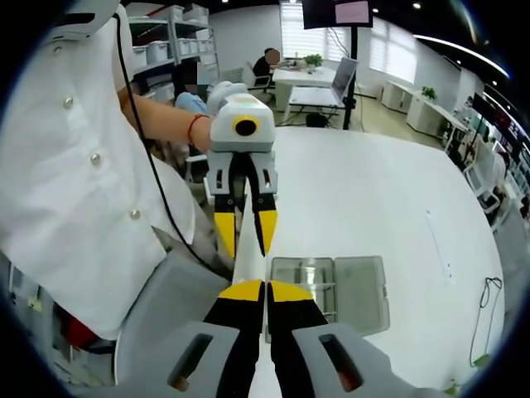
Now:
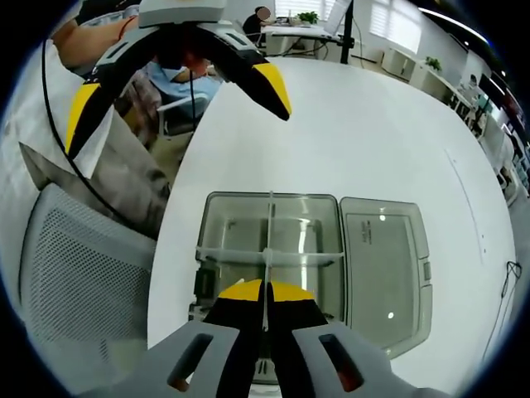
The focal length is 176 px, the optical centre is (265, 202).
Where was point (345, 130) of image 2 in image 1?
[342, 206]
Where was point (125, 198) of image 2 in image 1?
[203, 251]
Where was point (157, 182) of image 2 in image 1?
[212, 235]
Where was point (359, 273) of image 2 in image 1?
[343, 292]
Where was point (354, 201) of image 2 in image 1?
[341, 259]
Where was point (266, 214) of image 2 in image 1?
[297, 265]
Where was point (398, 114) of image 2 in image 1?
[385, 181]
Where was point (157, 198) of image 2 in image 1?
[214, 250]
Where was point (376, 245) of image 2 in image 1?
[353, 279]
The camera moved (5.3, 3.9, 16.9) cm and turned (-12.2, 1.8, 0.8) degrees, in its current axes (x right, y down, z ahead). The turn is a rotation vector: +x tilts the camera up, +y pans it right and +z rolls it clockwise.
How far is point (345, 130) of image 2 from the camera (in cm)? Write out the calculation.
In image 1: (342, 206)
Lens distortion: too large to triangulate
Depth by eye ≈ 25.7 cm
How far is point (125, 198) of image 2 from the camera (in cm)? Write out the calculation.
In image 1: (203, 251)
Lens distortion: too large to triangulate
Depth by eye ≈ 18.5 cm
